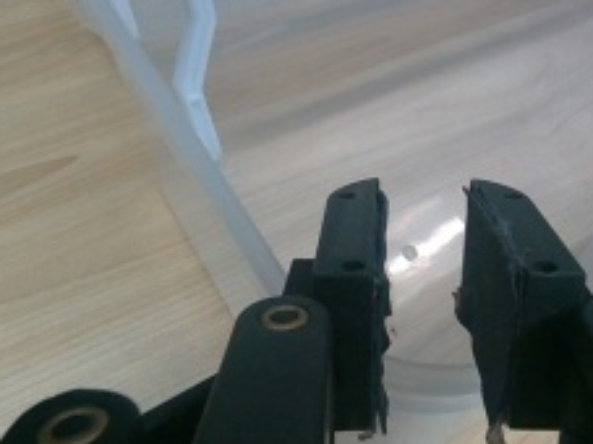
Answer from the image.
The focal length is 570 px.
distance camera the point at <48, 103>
27.9 cm.
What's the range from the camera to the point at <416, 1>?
33.5 cm.
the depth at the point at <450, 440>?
18.8 cm.
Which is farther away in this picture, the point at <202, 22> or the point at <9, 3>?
The point at <9, 3>.
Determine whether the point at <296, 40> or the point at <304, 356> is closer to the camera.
The point at <304, 356>.
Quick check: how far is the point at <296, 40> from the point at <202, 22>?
18.1 cm.
